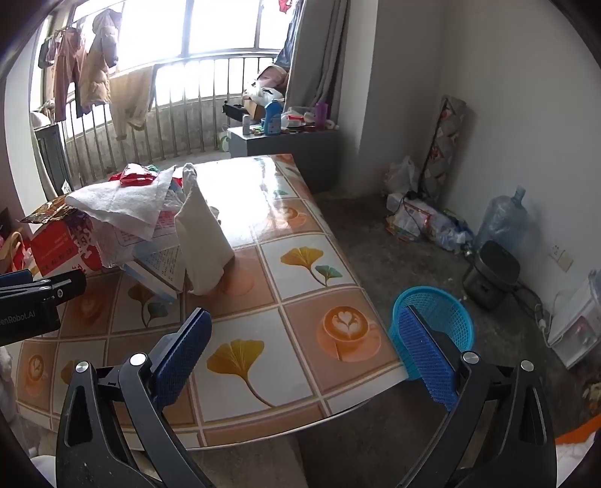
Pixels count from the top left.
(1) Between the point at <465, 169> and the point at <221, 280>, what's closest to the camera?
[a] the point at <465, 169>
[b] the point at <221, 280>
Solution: b
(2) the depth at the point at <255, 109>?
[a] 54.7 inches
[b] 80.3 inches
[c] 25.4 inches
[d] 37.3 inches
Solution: a
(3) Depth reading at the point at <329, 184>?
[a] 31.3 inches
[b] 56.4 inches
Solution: b
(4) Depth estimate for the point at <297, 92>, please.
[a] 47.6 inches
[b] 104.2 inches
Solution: a
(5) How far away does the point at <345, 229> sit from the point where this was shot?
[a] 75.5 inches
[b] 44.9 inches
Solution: b
